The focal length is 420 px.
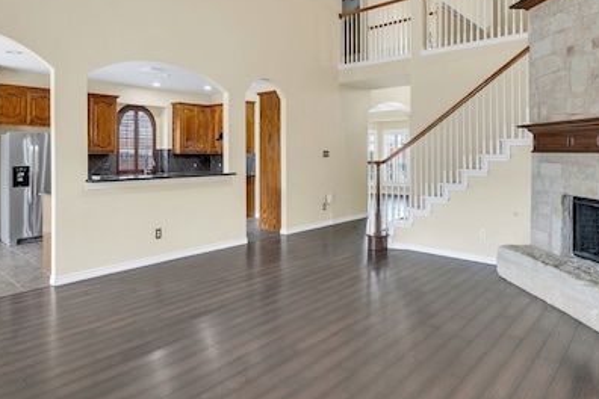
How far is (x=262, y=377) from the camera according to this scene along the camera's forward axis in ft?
8.48

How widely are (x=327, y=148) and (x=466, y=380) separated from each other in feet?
17.2

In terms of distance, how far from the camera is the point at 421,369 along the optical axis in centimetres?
264

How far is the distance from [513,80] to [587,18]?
1.57 m

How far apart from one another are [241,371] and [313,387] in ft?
1.56

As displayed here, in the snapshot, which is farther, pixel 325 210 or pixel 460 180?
pixel 325 210

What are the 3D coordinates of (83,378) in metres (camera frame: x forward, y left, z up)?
(2.60, 1.27, -1.04)

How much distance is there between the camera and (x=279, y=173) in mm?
6942

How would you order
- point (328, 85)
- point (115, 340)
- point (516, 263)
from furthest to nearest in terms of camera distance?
point (328, 85)
point (516, 263)
point (115, 340)

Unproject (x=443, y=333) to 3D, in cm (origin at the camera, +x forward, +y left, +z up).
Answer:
(316, -106, -96)

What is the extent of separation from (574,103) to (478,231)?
1911mm

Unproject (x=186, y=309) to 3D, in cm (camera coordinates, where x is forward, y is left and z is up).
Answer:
(367, 95, -91)

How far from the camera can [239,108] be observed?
5.75 metres

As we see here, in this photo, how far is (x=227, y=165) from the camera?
18.8 feet

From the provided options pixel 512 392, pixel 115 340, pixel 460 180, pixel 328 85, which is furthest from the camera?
pixel 328 85

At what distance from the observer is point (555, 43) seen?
3.74m

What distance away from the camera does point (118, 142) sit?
824cm

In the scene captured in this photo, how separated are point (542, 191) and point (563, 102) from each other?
0.90 m

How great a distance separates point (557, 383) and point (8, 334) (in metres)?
3.69

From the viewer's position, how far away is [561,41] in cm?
366

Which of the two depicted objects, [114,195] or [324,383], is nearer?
[324,383]

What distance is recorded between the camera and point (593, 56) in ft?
10.9
